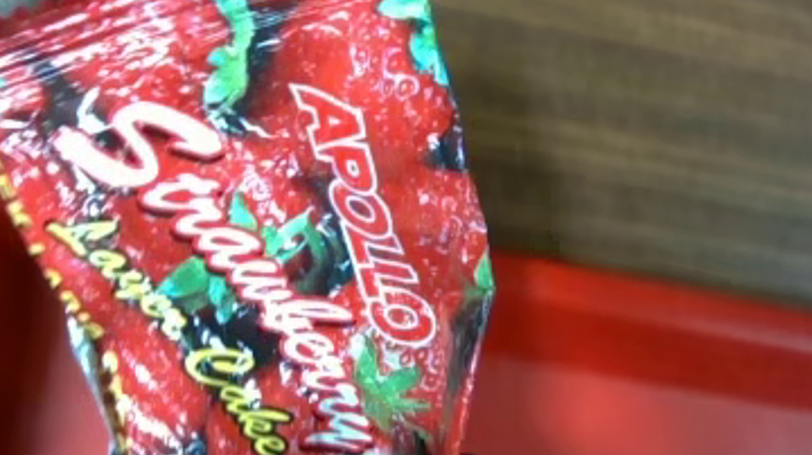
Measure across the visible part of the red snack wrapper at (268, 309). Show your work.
True size ≈ 5.5 cm
Edge pixels: (83, 371), (485, 237)
Apparent size = √((485 - 83)² + (371 - 237)²) = 424 px
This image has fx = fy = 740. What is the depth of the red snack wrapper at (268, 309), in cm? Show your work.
Depth = focal length × true size / apparent size = 740 × 5.5 / 424 = 9.6 cm
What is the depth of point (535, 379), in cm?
10.9
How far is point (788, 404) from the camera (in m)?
0.111
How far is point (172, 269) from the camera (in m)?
0.091
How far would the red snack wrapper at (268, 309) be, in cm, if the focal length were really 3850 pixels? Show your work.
Depth = focal length × true size / apparent size = 3850 × 5.5 / 424 = 49.9 cm
